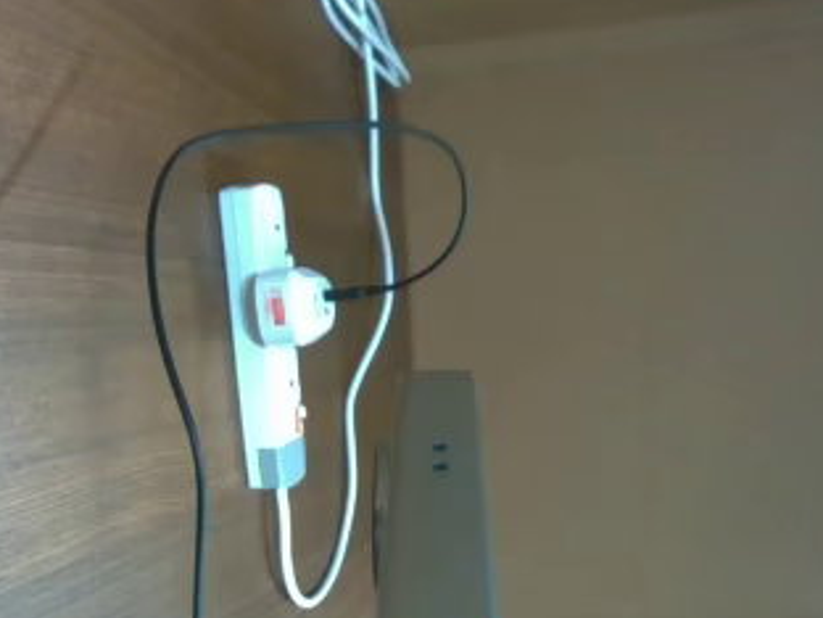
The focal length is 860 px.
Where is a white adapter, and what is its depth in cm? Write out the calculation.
Position in the image: (278, 291)
Opposite edges: (269, 186), (298, 480)
Span in the image = sqrt((298 - 269)^2 + (480 - 186)^2) = 295 px
Real span: about 20.4 cm
Distance from the camera = focal length * real span / span in the image = 860 * 20.4 / 295 = 59.5 cm
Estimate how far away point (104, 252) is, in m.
0.440
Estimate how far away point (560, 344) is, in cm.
92.6
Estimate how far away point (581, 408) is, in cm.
93.4
